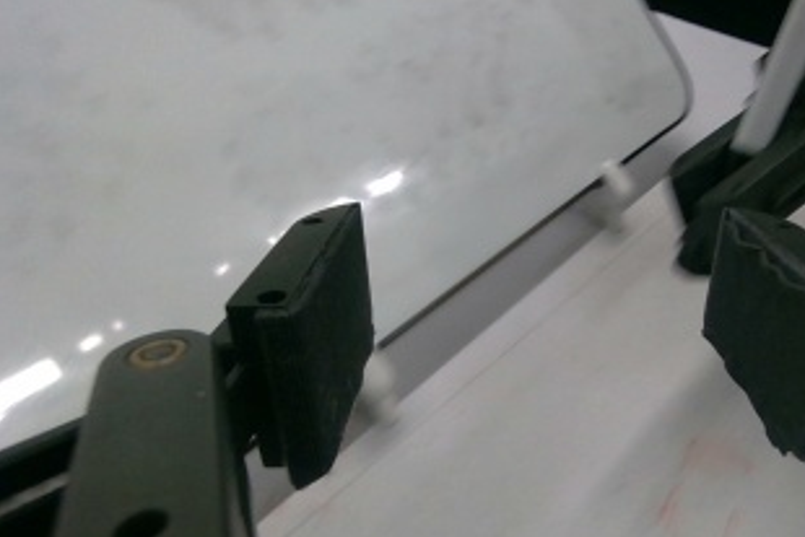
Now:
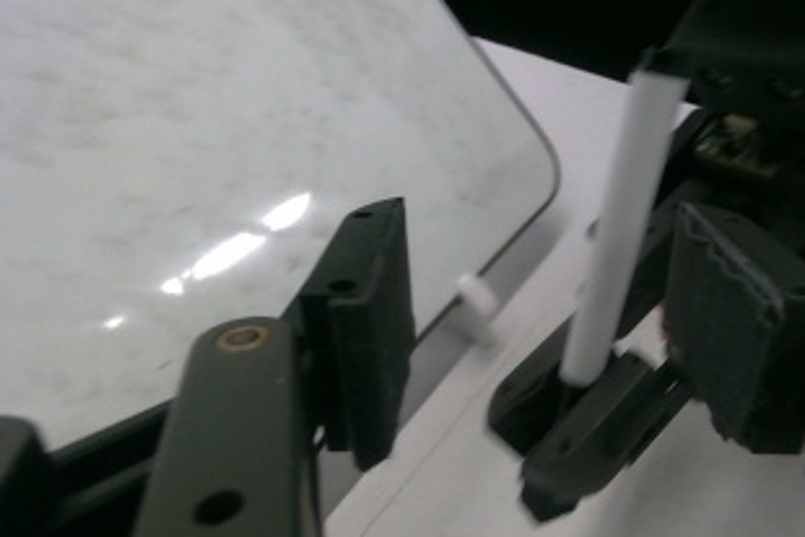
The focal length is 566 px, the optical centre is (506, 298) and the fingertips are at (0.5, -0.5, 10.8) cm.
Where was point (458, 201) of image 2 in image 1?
[606, 101]
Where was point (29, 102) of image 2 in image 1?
out of view
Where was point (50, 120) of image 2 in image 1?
out of view
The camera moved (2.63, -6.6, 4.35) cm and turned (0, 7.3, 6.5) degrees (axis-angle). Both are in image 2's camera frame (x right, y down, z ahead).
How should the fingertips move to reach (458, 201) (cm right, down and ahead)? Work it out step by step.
Same point in image 1: (606, 101)
Lens distortion: small
Corrected for the turn = (606, 101) rotated by (0, -7.3, -6.5) degrees = (510, 97)
Disparity in y = 97 − 201 = -104 px
Pixels from centre = 97 − 298 = -201 px
Depth = (focal length × move down − pixels from centre × move ahead) / disparity = (566 × (-6.6) − (-201) × 4.35) / (-104) = (-3735.6 − (-874.35)) / (-104) = -2861.25 / (-104) = 27.5 cm
Right of the camera = (x − centre x) × depth / focal length = (458 − 506) × 27.5 / 566 = -2.3 cm
Down from the camera = (y − centre y) × depth / focal length = (201 − 298) × 27.5 / 566 = -4.7 cm
Offset = (right, down, depth) − fingertips = (-2.3, -4.7, 27.5) − (0.5, -0.5, 10.8) = (-2.8, -4.2, 16.7) cm
If I closed now, would that point be between the fingertips? no
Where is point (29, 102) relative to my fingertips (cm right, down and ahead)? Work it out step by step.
Same point in image 1: out of view, so can't triangulate
Depth by eye ≈ 18.0 cm
Right of the camera = (x − centre x) × depth / focal length = (29 − 506) × 18.0 / 566 = -15.2 cm
Down from the camera = (y − centre y) × depth / focal length = (102 − 298) × 18.0 / 566 = -6.2 cm
Offset = (right, down, depth) − fingertips = (-15.2, -6.2, 18.0) − (0.5, -0.5, 10.8) = (-15.7, -5.7, 7.2) cm
If I closed now, would that point be between the fingertips? no
